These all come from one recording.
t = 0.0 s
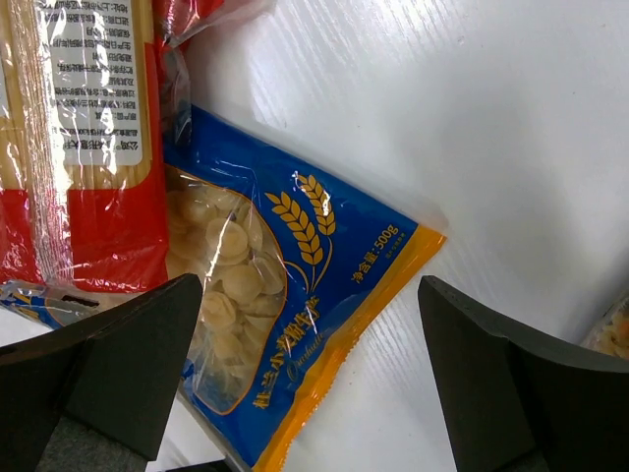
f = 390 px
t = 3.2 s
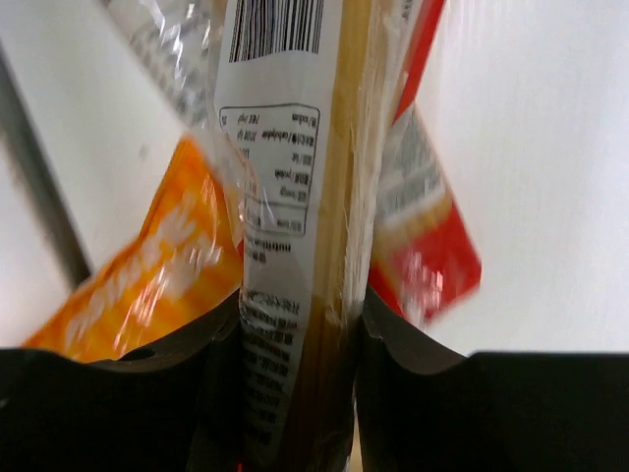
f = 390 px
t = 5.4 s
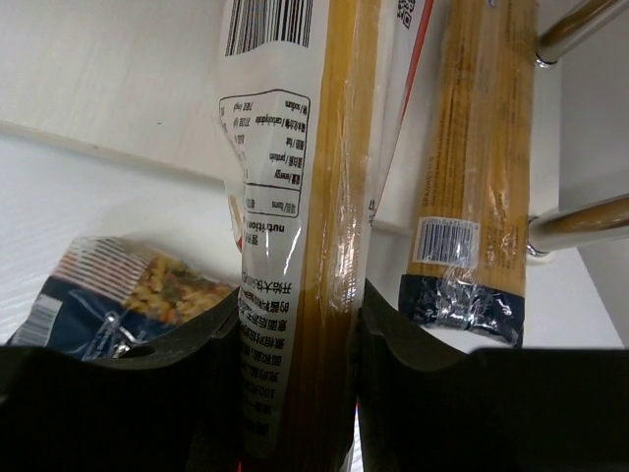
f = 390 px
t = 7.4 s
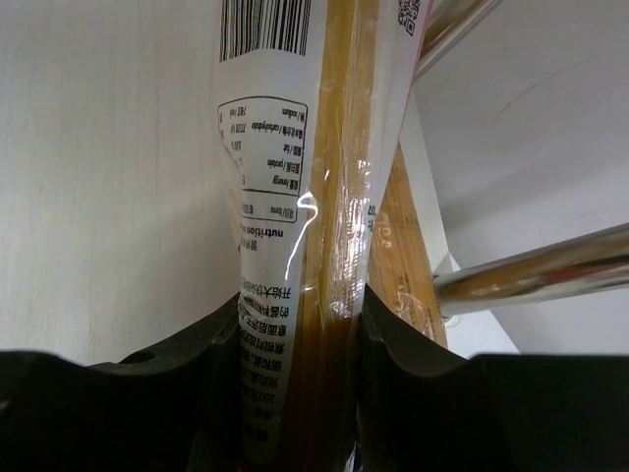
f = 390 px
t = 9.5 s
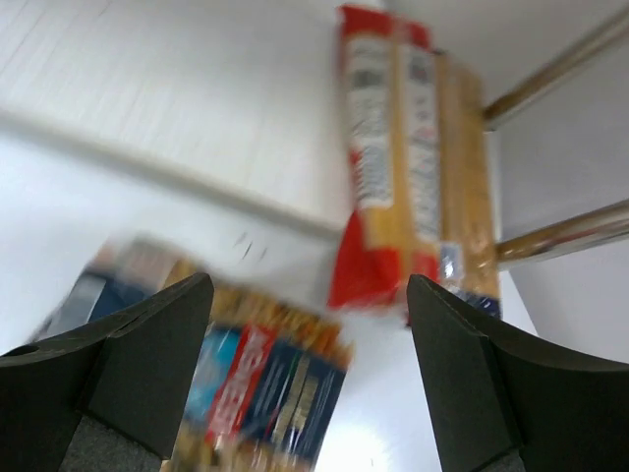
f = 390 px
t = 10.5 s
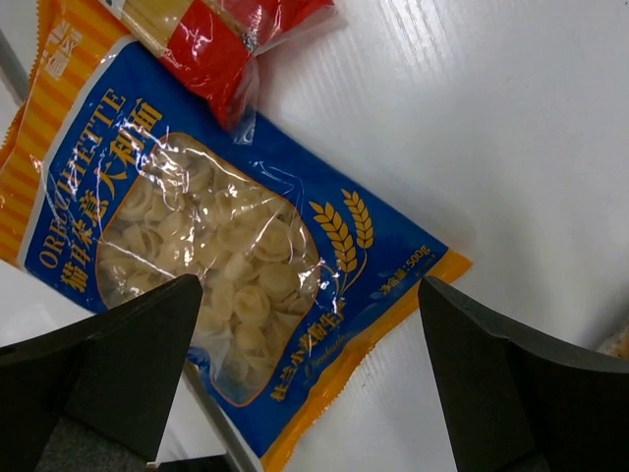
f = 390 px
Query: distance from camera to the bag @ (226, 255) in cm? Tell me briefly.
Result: Somewhere near 21.2 cm.
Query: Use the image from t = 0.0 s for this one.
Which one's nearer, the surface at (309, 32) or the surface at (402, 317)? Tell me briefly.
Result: Looks like the surface at (309, 32).
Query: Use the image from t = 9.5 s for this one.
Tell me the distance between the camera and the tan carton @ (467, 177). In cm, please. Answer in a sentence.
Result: It's about 32.7 cm away.
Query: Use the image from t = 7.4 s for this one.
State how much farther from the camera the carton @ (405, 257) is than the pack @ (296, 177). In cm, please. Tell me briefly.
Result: Roughly 10.5 cm.
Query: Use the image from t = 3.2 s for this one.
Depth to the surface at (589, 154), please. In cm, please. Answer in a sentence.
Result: Its depth is about 17.8 cm.
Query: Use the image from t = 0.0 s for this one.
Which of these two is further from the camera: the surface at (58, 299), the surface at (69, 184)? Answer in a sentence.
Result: The surface at (58, 299) lies farther out.
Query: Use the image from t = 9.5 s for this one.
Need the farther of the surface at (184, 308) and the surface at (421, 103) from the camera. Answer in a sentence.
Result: The surface at (421, 103) is more distant.
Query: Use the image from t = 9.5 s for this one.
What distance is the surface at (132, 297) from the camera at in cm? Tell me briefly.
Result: Somewhere near 22.6 cm.
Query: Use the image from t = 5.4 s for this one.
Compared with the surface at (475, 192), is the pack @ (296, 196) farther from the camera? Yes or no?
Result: no
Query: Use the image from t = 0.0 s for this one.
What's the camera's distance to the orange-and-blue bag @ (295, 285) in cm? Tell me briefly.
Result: About 19.5 cm from the camera.
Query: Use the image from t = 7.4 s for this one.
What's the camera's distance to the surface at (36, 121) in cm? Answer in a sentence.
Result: The surface at (36, 121) sits about 15.8 cm away.
